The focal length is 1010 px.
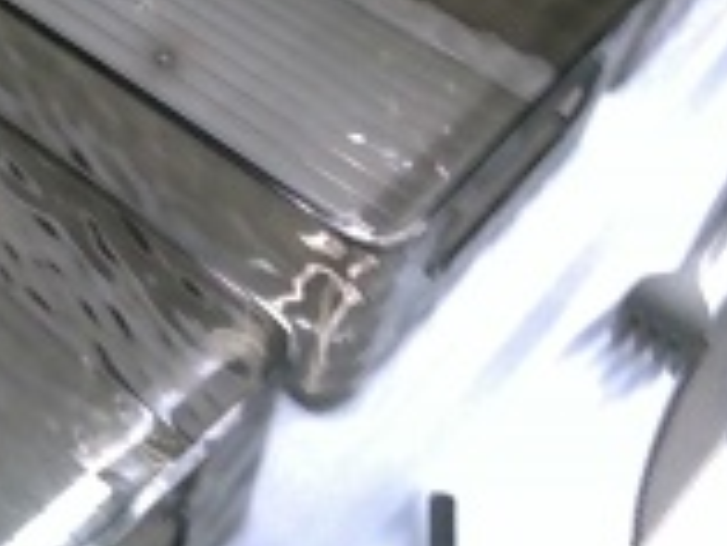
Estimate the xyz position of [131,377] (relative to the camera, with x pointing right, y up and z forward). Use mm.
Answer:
(-61, -28, 262)

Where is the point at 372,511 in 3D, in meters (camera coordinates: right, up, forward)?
(0.001, -0.061, 0.269)

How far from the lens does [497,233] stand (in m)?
0.331

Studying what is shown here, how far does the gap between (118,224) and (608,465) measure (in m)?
0.152

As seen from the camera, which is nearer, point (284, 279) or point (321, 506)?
point (284, 279)

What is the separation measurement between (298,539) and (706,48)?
254 mm

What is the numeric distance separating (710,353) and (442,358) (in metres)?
0.079

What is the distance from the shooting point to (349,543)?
26.3 centimetres

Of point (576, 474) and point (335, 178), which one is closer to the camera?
point (576, 474)

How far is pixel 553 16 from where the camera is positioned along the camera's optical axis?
1.135 feet

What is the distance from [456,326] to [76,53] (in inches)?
5.43

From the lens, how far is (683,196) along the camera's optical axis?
14.02 inches

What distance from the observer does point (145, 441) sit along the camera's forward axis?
263 millimetres

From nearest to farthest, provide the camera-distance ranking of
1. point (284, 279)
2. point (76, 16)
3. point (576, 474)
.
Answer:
point (284, 279) < point (576, 474) < point (76, 16)

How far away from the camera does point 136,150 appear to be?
0.248m

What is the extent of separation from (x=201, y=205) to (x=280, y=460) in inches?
2.88

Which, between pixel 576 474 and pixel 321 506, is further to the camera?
pixel 576 474

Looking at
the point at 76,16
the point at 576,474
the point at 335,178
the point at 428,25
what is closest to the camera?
the point at 576,474

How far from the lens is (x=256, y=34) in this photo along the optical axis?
36.2 cm

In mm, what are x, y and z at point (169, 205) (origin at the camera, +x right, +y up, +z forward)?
(-50, 17, 255)

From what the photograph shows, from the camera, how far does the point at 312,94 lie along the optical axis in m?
0.348

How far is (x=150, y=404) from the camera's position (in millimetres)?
265

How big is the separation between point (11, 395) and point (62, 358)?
0.69 inches
